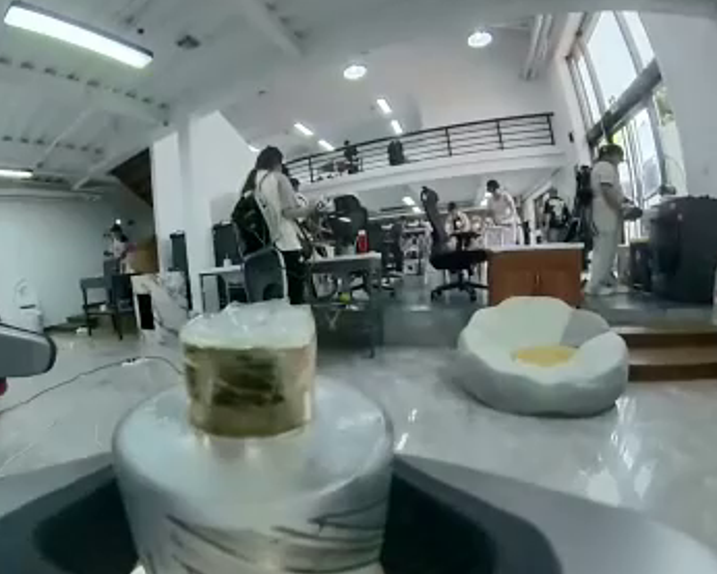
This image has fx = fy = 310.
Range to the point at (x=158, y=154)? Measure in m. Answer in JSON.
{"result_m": 3.44}
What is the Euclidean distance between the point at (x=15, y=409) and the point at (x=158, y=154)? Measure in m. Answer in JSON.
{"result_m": 3.56}
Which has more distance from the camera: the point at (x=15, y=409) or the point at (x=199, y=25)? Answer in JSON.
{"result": "point at (x=199, y=25)"}
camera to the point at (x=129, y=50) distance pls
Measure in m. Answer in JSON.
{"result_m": 1.63}
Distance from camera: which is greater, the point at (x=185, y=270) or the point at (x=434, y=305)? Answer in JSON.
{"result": "point at (x=185, y=270)"}
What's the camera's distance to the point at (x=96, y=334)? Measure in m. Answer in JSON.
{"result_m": 3.37}
